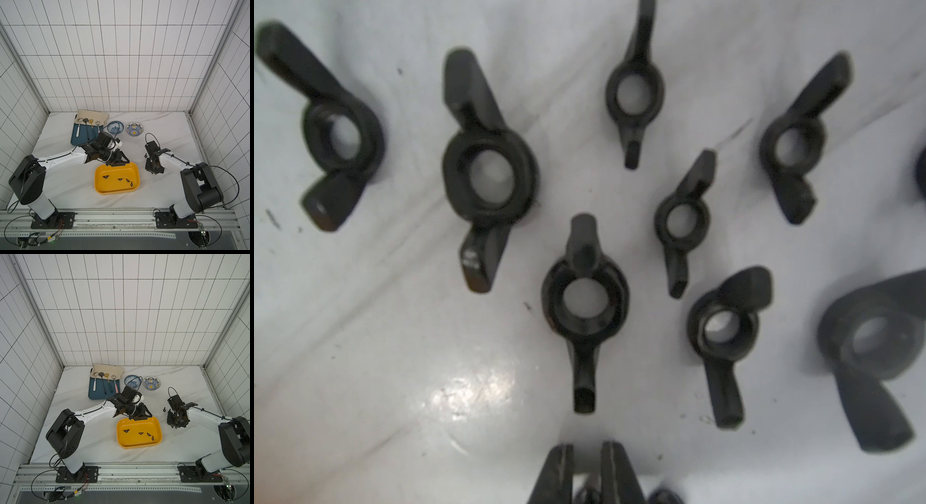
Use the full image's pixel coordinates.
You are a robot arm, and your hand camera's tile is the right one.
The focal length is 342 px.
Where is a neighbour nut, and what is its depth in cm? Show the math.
Position in the image: (584, 363)
Endpoints: (549, 325), (629, 299)
Apparent size = √((629 − 549)² + (325 − 299)²) = 84 px
Physical size ≈ 1.9 cm
Depth = focal length × physical size / apparent size = 342 × 1.9 / 84 = 7.7 cm
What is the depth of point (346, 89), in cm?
7.5
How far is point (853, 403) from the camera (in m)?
0.076
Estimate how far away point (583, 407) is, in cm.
7.2
